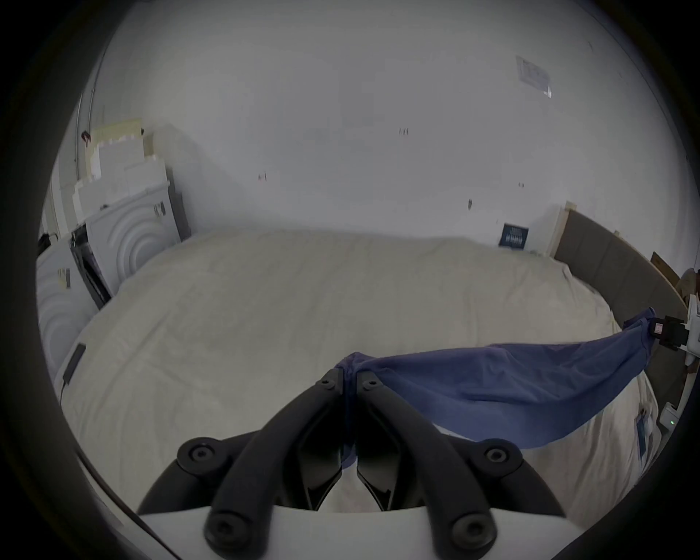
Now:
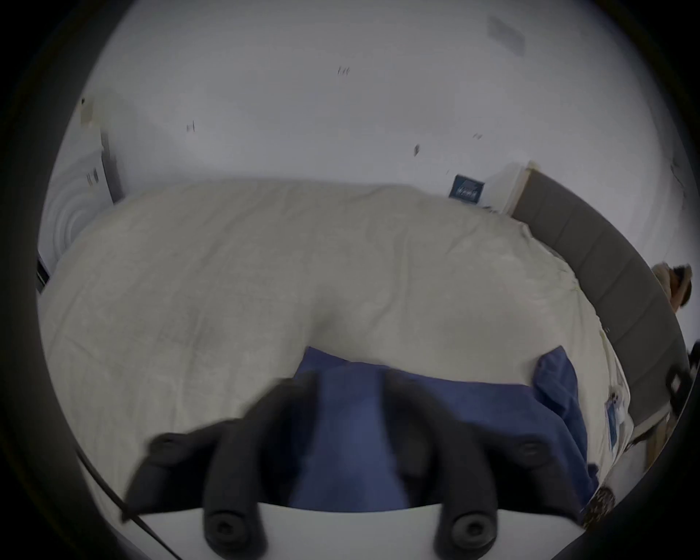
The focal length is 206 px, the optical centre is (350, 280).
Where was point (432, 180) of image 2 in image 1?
[483, 231]
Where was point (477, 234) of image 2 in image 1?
[526, 282]
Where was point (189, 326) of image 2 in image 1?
[308, 365]
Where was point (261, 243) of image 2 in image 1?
[357, 297]
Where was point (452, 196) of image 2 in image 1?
[501, 244]
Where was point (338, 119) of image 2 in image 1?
[401, 178]
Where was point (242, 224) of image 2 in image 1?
[333, 278]
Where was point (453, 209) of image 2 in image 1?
[504, 258]
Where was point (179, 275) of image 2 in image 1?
[286, 320]
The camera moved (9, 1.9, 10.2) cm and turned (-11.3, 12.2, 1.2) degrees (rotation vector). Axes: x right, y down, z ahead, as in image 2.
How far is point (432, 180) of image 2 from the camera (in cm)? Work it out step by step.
Match in image 1: (483, 231)
Lens distortion: too large to triangulate
Depth ≈ 81.0 cm
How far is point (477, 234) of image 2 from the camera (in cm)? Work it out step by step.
Match in image 1: (526, 282)
Lens distortion: too large to triangulate
Depth ≈ 56.5 cm
